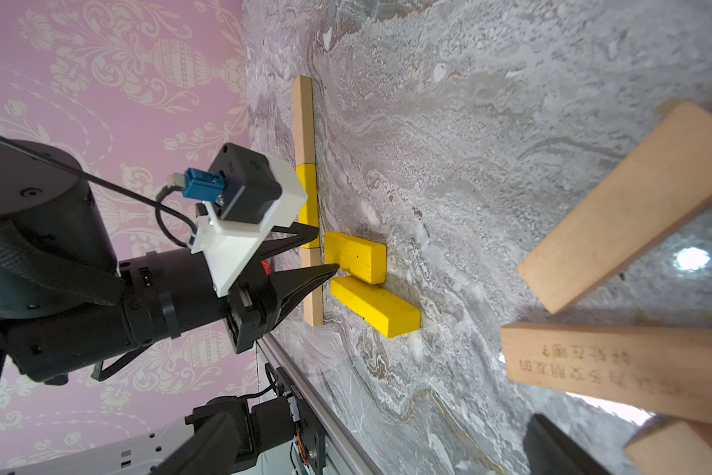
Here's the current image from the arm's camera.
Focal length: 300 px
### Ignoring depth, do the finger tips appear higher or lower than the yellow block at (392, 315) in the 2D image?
In the 2D image, the finger tips appear lower than the yellow block at (392, 315).

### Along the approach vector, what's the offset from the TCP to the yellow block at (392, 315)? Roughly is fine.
11 centimeters ahead.

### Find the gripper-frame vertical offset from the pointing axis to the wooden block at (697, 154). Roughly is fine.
Move the gripper 7 centimeters up.

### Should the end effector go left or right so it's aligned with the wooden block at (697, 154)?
Easy: right.

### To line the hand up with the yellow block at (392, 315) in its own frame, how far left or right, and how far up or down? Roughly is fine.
Move the gripper 1 centimeter right and 3 centimeters down.

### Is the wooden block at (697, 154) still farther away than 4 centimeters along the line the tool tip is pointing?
No.

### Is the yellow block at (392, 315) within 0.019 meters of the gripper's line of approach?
No.

